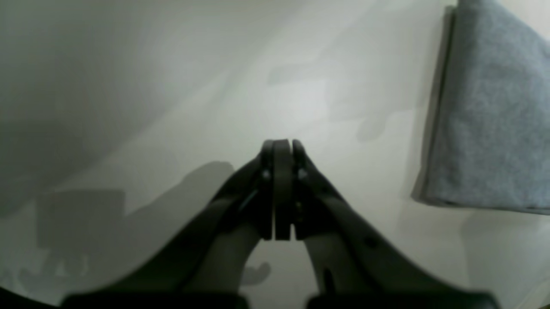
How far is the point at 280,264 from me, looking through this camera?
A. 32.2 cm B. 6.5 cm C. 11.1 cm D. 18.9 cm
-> D
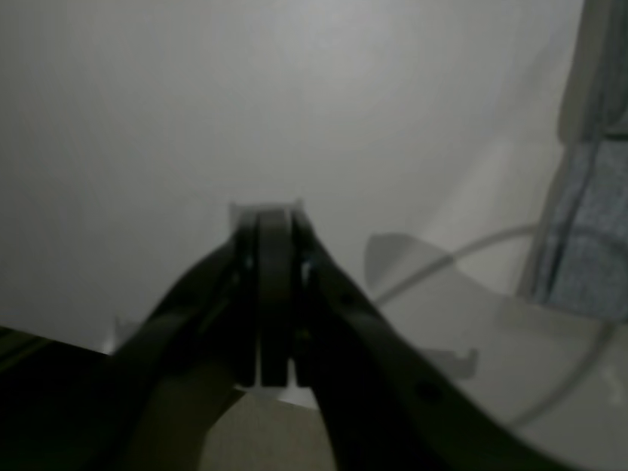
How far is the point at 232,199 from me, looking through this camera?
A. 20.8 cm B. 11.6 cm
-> A
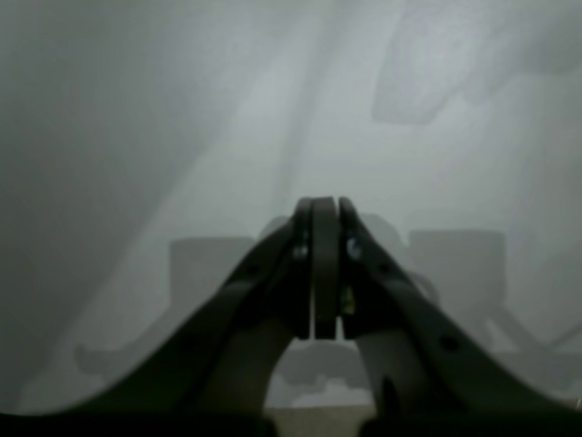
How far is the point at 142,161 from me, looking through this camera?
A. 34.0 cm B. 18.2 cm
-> B
